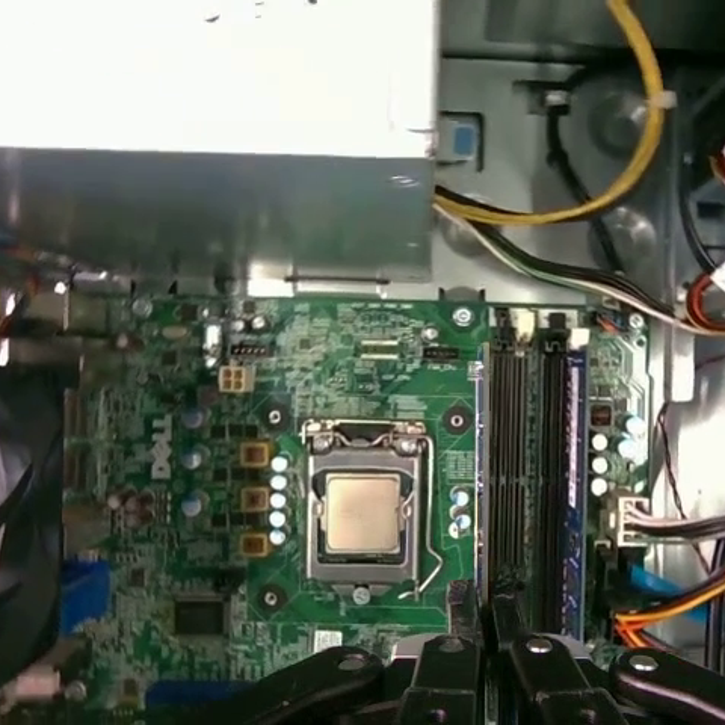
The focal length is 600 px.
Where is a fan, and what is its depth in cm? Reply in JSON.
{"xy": [14, 429], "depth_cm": 18.2}
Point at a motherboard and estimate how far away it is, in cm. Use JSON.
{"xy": [313, 468], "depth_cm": 24.2}
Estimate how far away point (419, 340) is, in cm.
25.0
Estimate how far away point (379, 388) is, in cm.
24.9
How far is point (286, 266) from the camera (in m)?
0.227
